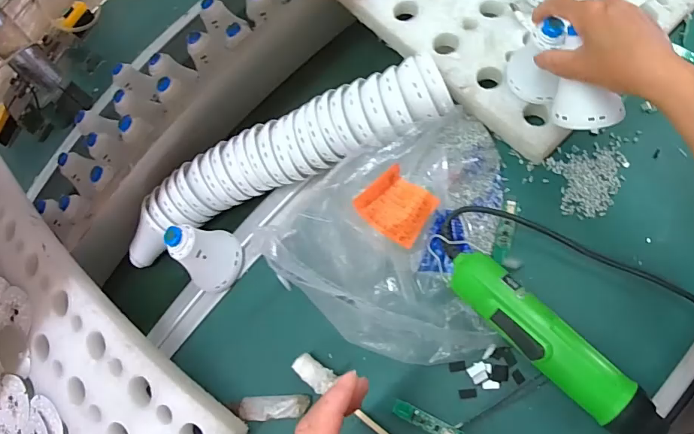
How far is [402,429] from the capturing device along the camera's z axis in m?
0.359

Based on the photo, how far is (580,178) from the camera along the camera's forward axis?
394mm

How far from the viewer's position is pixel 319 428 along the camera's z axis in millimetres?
215

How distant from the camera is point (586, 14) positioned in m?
0.286

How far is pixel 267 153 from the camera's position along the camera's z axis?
1.446 feet

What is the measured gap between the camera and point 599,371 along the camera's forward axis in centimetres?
28.9

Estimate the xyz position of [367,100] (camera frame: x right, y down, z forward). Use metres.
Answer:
(0.015, -0.102, 0.399)

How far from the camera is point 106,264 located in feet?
1.641

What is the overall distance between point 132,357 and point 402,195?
0.302 metres

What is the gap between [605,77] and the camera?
0.907 ft

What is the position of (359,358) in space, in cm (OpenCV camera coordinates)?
(0.8, 12.5, 40.1)

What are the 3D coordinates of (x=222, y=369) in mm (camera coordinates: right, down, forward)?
(-132, 147, 438)

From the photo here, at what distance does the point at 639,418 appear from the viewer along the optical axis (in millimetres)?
273

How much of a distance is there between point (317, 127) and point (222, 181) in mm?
118

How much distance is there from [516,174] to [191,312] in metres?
0.366

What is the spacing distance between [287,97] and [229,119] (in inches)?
3.02
